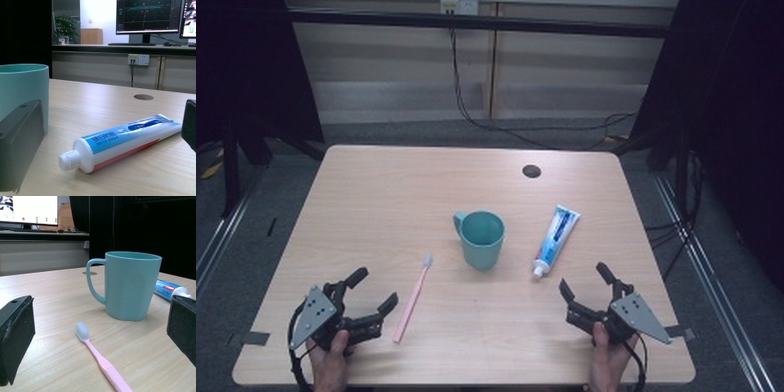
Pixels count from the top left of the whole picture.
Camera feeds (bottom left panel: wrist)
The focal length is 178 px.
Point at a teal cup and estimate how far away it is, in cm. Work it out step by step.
Position in the image: (129, 283)
Edges: (87, 280), (155, 289)
Apparent size = √((155 - 87)² + (289 - 280)²) = 69 px
Real size ≈ 10.8 cm
Depth = focal length · real size / apparent size = 178 · 10.8 / 69 = 27.9 cm
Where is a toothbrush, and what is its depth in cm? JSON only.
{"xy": [102, 362], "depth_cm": 18.8}
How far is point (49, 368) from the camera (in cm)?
18.1
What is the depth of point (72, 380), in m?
0.169
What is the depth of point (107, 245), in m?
1.556
